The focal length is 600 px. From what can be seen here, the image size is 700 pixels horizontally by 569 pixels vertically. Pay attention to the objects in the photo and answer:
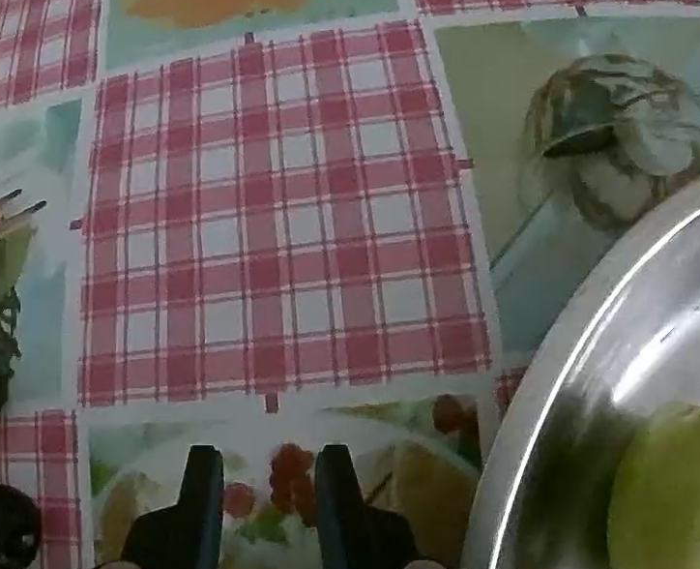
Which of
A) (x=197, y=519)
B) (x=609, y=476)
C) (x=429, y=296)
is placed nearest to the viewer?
(x=197, y=519)

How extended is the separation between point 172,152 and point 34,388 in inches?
3.60

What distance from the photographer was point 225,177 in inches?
7.28

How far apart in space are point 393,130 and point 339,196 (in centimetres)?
2.9

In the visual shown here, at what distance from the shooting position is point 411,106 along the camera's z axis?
18.7cm

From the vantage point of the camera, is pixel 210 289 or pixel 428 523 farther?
pixel 210 289

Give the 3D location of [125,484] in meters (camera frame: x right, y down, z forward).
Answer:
(-0.065, 0.059, 0.158)

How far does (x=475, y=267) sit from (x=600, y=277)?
0.045m

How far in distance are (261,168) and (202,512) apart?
11.8cm

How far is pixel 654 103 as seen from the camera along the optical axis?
180 mm

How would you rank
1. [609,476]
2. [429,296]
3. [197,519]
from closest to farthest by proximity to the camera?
[197,519]
[609,476]
[429,296]

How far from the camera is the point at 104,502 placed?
0.513 ft

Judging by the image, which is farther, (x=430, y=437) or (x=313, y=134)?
(x=313, y=134)

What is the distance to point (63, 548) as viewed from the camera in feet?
0.501

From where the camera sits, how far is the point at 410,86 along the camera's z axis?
0.190 meters

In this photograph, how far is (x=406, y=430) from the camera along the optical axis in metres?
0.156

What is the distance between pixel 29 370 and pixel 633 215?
199mm

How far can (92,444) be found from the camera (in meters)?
0.162

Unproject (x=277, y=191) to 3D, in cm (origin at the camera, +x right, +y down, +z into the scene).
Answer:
(-2.2, -2.9, 18.1)

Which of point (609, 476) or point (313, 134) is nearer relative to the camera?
point (609, 476)

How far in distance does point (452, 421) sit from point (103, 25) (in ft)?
0.658

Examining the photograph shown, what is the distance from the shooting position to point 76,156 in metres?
0.196

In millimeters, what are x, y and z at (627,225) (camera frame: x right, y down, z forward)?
(86, -18, 168)
